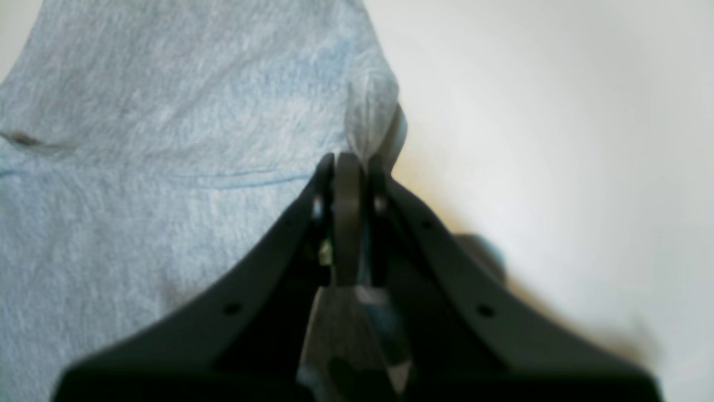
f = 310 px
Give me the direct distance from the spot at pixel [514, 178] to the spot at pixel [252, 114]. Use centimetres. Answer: 10.3 cm
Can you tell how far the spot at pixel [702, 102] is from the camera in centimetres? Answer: 9.5 cm
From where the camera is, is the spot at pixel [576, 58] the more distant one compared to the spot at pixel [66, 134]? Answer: No
